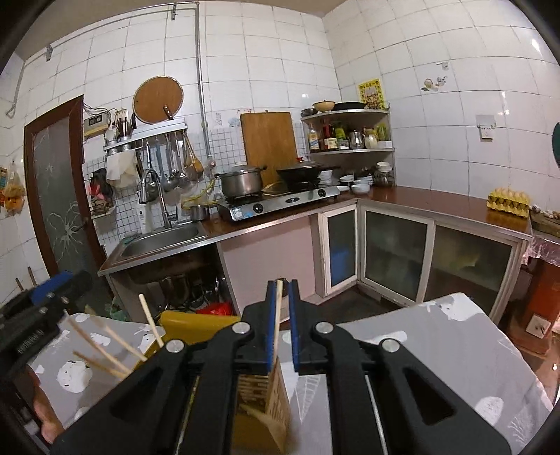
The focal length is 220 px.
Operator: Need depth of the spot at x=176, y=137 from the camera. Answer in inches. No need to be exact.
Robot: 48 inches
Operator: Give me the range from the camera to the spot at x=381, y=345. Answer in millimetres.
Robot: 61 millimetres
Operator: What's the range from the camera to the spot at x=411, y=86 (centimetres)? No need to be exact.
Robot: 114 centimetres
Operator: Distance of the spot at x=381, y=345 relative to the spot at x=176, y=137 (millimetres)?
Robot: 1505 millimetres
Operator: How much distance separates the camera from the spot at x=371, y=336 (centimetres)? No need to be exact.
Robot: 31 centimetres
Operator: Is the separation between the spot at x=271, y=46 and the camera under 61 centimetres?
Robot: no
